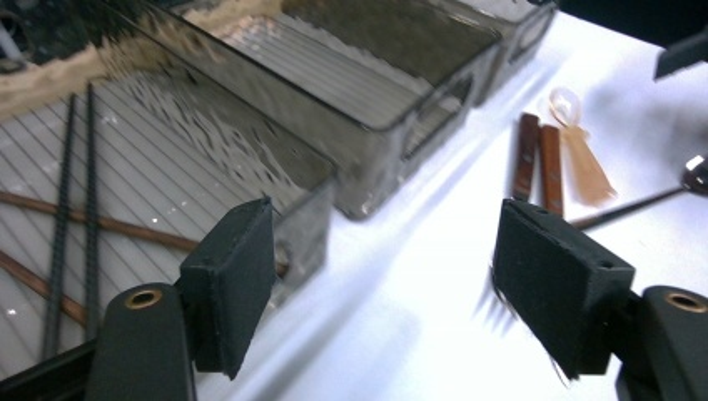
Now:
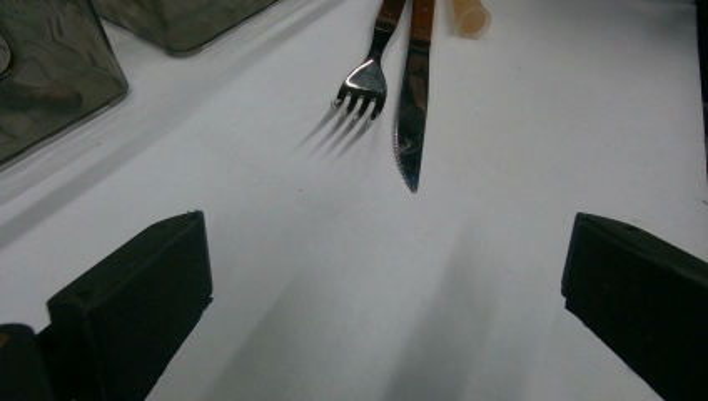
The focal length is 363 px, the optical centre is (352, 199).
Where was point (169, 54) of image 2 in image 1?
[348, 218]
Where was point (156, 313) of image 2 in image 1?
on the gripper
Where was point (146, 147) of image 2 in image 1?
[348, 321]
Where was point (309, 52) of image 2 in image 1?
[459, 219]
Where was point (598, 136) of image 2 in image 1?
out of view
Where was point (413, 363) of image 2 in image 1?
out of view
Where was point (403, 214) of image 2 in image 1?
out of view
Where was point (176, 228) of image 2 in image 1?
on the gripper
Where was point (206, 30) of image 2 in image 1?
[379, 200]
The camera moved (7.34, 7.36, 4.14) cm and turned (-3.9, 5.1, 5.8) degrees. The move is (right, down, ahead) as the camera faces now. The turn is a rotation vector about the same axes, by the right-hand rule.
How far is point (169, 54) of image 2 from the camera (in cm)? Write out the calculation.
In image 1: (348, 218)
Lens distortion: small
Corrected for the turn = (348, 218) rotated by (3.9, -5.1, -5.8) degrees = (316, 195)
Parallax in x = 316 - 169 = 147 px
Pixels from centre = 316 - 352 = -36 px
Depth = (focal length · move right - pixels from centre · move ahead) / parallax = (363 · 7.34 - (-36) · 4.14) / 147 = (2664.42 - (-149.04)) / 147 = 2813.46 / 147 = 19.1 cm
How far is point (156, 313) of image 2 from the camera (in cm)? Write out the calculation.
In image 1: it moves with the camera, so can't triangulate
Depth by eye ≈ 6.8 cm
